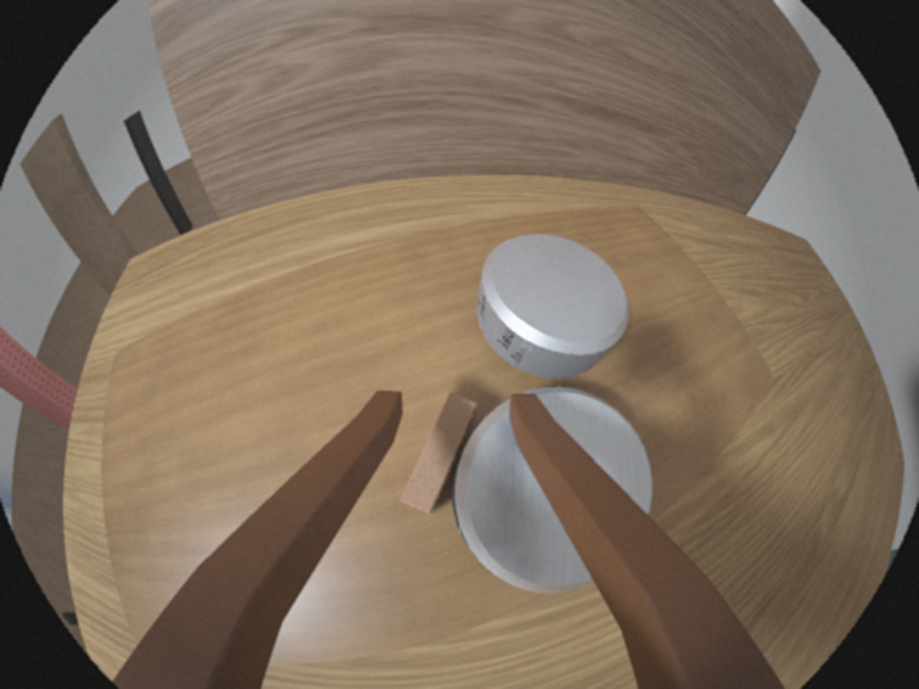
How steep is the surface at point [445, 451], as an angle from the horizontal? 1 degree
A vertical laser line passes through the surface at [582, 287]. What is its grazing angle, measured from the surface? 90 degrees
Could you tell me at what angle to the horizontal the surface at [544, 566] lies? 0 degrees
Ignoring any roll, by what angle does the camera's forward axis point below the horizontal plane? 59 degrees
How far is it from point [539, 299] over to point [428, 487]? 0.099 metres
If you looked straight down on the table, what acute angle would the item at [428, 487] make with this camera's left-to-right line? 68 degrees
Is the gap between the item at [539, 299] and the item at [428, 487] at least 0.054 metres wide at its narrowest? no
